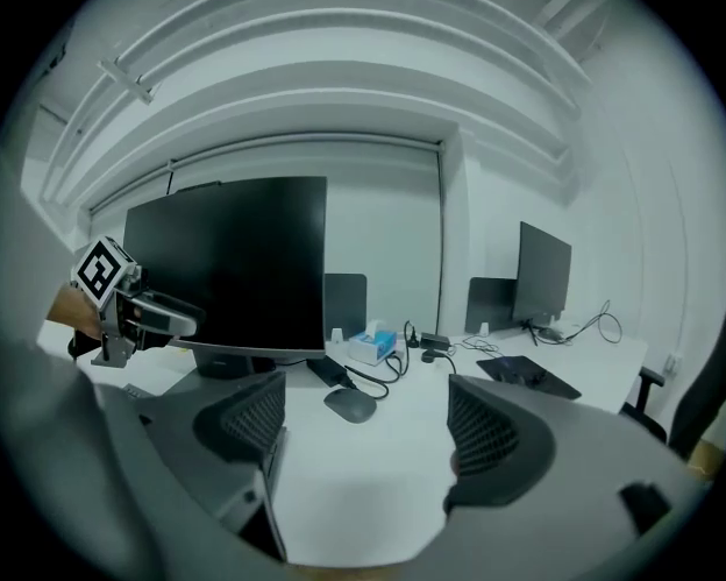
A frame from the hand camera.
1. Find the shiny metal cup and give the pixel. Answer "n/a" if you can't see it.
n/a
2. Estimate the distance between the camera and the point at (400, 290). Use a full sentence.
The picture puts the point at (400, 290) at a depth of 92.8 cm.
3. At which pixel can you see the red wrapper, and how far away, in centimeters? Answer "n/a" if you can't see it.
n/a
4. What distance is the grey mouse from the camera at? Use a full sentence. Answer "n/a" if you can't see it.
The grey mouse sits 30.4 cm from the camera.
5. How far off is the point at (310, 411) from the point at (228, 257)? Reply in plain English.
Straight-line distance, the point at (228, 257) to the point at (310, 411): 33.0 cm.
